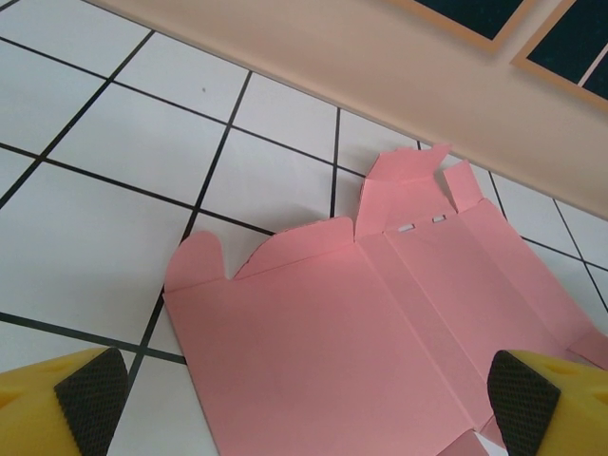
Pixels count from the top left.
| the pink paper box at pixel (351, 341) along-axis distance ahead of gripper | 114 mm |
| the pink paper box left or right of hand | right |
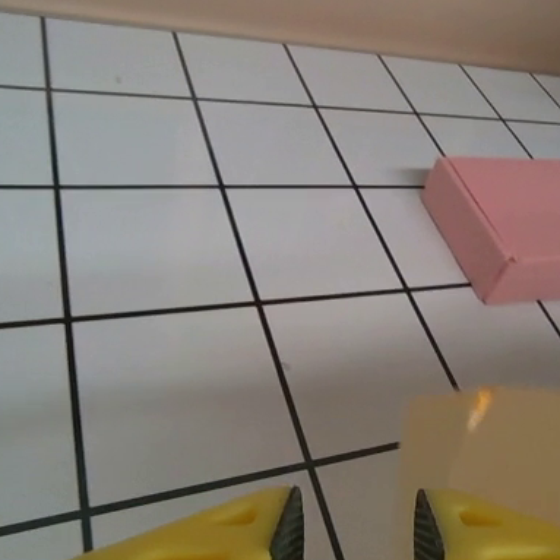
| the pink box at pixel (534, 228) along-axis distance ahead of gripper | 302 mm |
| the pink box left or right of hand | right |
